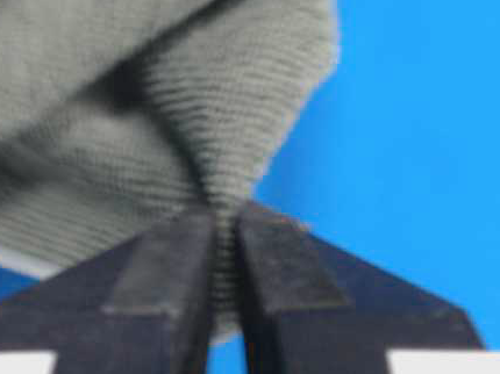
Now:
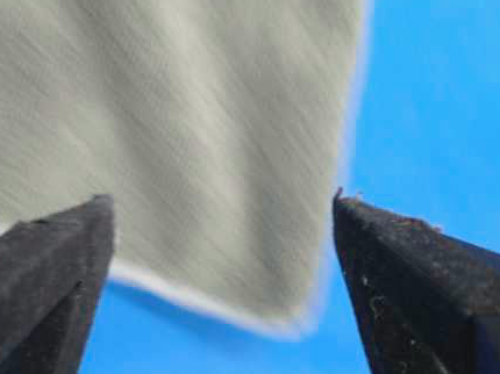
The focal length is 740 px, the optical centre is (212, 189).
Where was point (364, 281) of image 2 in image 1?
on the gripper
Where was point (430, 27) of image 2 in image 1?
out of view
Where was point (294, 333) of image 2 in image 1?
out of view
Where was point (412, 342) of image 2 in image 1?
on the gripper
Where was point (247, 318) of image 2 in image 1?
out of view
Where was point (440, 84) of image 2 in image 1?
out of view
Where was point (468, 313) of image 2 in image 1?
on the gripper
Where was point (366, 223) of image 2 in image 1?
on the gripper
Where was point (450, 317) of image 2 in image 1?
on the gripper
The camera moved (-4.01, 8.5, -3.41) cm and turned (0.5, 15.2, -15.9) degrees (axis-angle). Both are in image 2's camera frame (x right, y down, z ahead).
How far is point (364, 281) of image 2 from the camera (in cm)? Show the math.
Same point in image 1: it moves with the camera, so can't triangulate
Depth by eye ≈ 13.2 cm
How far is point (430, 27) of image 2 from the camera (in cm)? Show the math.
Same point in image 1: out of view, so can't triangulate
Depth by eye ≈ 28.1 cm
